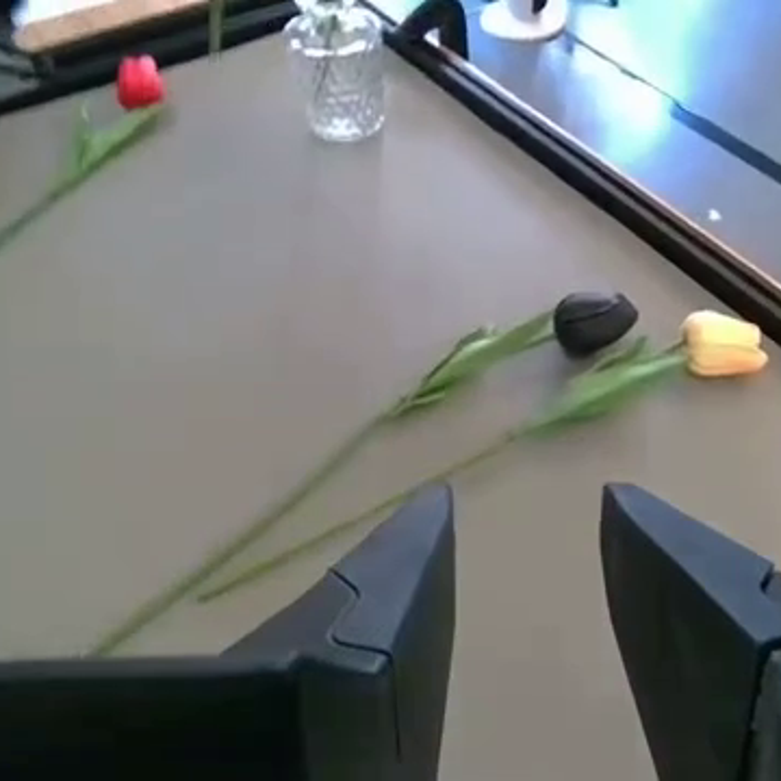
Would a person carrying the near-black tulip at pixel (593, 322) over to the cream-yellow tulip at pixel (721, 343) have to move it toward the right or the left side of the photo? -> right
Is the near-black tulip at pixel (593, 322) too big across to fit between gripper fingers set to 100 mm? True or false? -> false
Is the cream-yellow tulip at pixel (721, 343) less wide than 86 mm? True or false? -> true
